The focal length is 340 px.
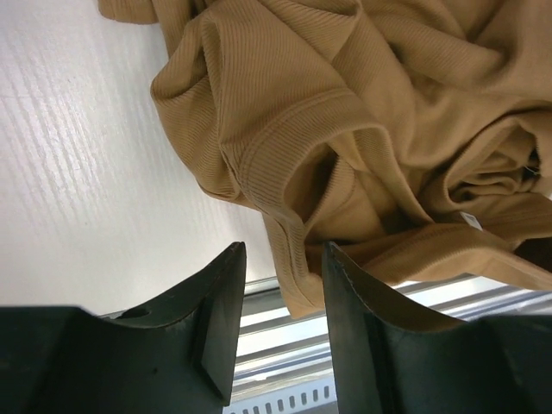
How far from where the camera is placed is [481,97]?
0.606ft

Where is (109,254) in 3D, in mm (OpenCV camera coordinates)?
(-106, 29, 207)

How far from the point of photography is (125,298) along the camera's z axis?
22.3 centimetres

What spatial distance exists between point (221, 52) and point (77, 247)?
0.15 m

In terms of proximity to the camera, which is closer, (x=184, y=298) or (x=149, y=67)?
(x=184, y=298)

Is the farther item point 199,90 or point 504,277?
point 504,277

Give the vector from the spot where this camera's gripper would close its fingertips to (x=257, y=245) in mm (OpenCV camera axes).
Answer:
(-17, 6, 80)

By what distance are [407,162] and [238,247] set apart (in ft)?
0.40

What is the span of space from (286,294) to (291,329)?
0.306ft

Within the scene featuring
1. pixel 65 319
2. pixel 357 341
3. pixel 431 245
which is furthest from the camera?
pixel 431 245

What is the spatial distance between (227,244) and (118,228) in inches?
2.63

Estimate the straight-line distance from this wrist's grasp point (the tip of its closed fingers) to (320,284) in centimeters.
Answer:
3.0

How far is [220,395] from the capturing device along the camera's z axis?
0.308 ft

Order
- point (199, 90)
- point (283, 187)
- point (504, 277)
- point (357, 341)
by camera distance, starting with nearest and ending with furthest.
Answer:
1. point (357, 341)
2. point (283, 187)
3. point (199, 90)
4. point (504, 277)

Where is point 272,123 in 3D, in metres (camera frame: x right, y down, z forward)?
(-0.003, -0.035, 0.140)

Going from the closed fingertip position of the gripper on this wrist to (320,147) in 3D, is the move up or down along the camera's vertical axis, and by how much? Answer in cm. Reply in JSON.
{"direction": "up", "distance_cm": 5.2}

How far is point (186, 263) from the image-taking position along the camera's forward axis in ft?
0.73

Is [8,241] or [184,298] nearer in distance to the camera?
[184,298]

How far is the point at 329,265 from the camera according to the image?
0.12m

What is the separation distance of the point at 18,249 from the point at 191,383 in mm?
184

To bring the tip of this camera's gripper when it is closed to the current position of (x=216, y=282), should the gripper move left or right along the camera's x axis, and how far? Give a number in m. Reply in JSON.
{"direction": "left", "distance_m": 0.019}

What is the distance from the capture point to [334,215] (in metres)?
0.21

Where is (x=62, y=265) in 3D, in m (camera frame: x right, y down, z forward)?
(-0.133, 0.035, 0.203)

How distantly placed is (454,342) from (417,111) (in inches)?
6.92

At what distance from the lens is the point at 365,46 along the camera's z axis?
16.2cm

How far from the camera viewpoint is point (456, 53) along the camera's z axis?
0.516ft

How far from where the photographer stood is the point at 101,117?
17.4cm
